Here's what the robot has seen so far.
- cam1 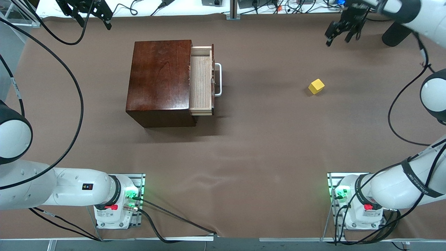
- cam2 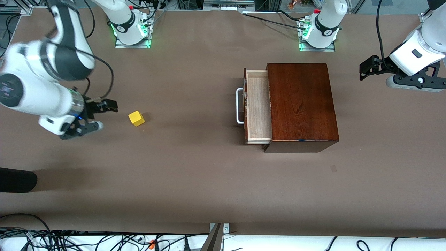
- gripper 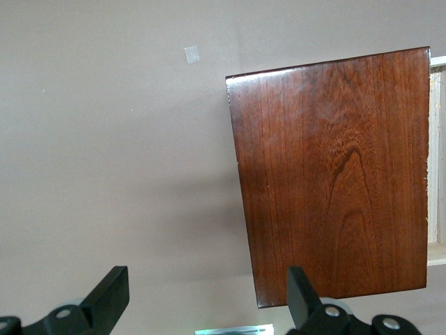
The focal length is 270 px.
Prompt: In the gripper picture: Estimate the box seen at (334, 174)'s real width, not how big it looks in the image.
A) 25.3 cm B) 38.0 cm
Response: A

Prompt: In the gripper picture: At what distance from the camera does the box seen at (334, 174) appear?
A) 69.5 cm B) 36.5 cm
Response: B

